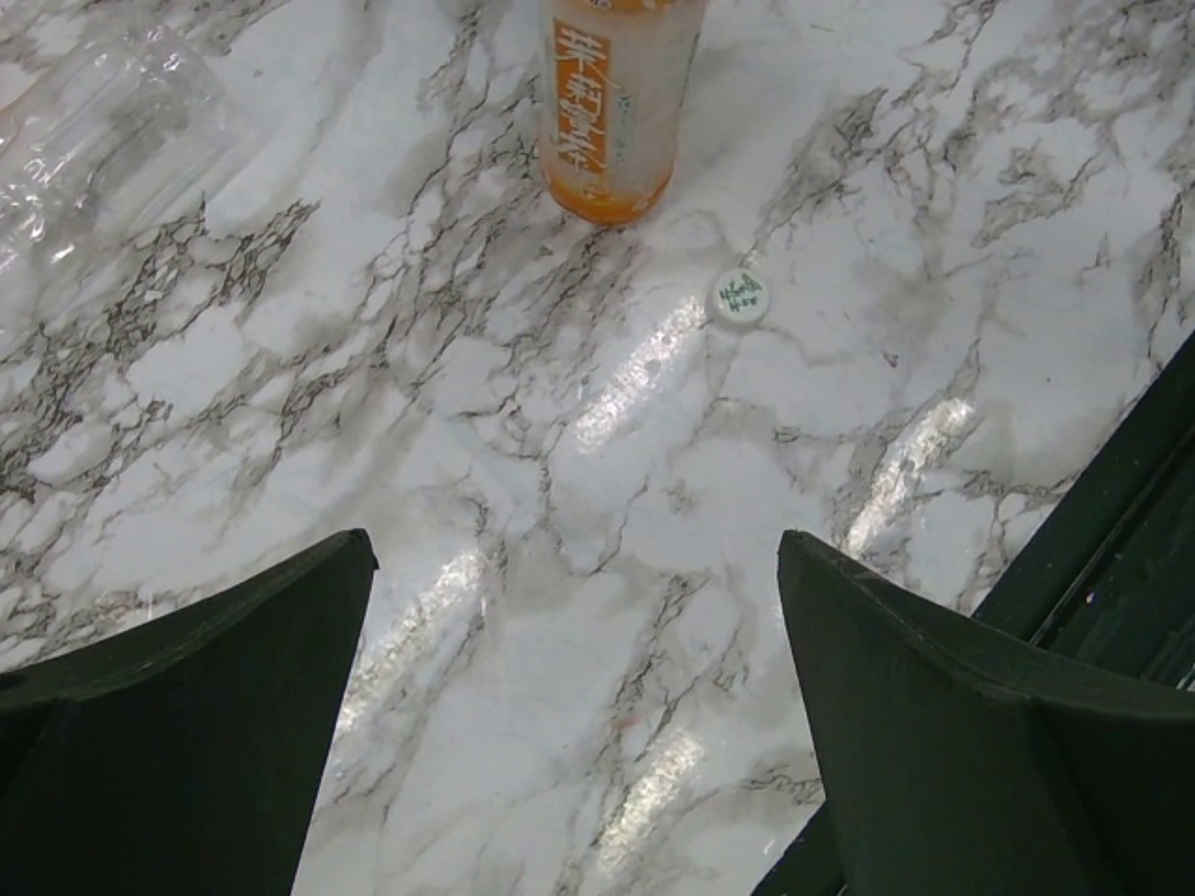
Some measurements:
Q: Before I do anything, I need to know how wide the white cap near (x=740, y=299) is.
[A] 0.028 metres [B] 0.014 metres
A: A
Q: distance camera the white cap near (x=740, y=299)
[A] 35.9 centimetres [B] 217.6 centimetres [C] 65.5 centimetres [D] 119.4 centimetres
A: A
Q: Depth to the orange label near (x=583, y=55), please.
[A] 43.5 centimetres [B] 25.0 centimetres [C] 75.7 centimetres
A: B
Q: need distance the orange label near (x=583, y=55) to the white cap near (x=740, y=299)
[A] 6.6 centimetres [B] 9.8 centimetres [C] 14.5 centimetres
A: C
